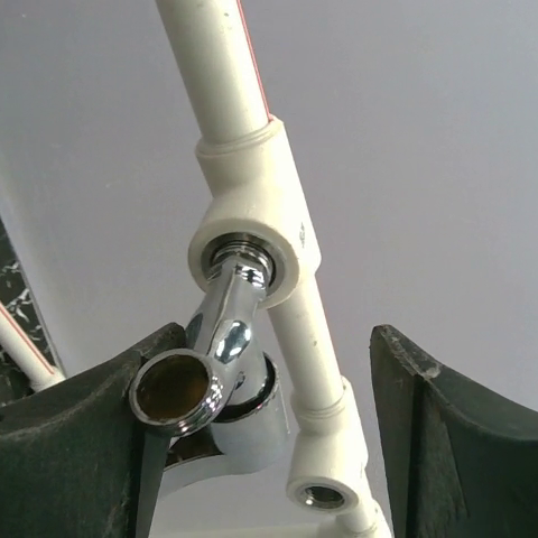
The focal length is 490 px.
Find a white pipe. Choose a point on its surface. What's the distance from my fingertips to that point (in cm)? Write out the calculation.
Where the fingertips would meet: pixel (275, 331), depth ~ 14.9 cm
White pipe: pixel (206, 28), depth ~ 14.7 cm
Forward = object depth - fingertip depth = 14.7 - 14.9 = -0.2 cm
Right of the fingertips ~ -2.1 cm
Down from the fingertips ~ -9.2 cm
Straight-line distance = sqrt(forward**2 + right**2 + down**2) = sqrt((-0.2)**2 + (-2.1)**2 + (-9.2)**2) = 9.4 cm
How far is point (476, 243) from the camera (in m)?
0.56
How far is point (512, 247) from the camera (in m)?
0.56
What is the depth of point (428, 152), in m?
0.54
